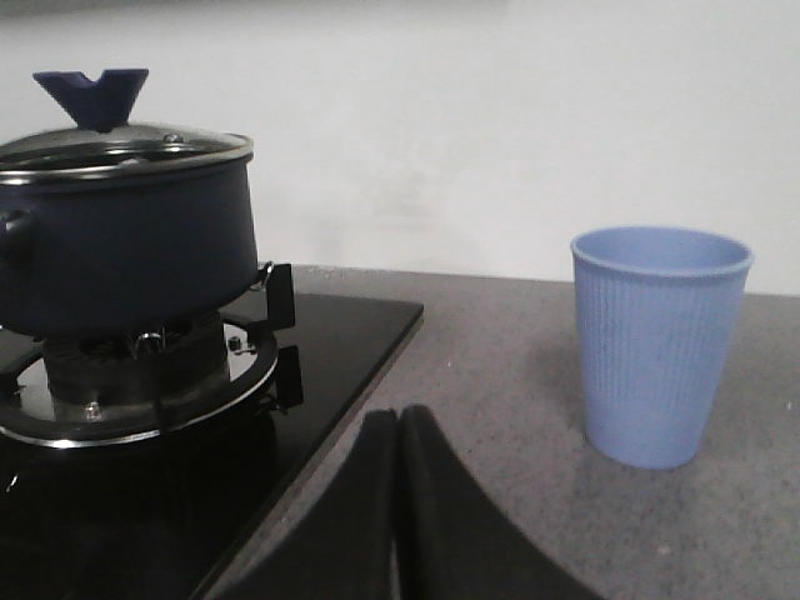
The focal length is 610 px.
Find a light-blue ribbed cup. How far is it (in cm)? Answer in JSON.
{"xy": [656, 288], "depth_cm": 27.4}
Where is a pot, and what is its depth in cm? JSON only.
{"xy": [126, 219], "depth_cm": 30.8}
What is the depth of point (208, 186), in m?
0.335
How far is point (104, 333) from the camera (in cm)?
32.4
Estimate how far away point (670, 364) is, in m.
0.288
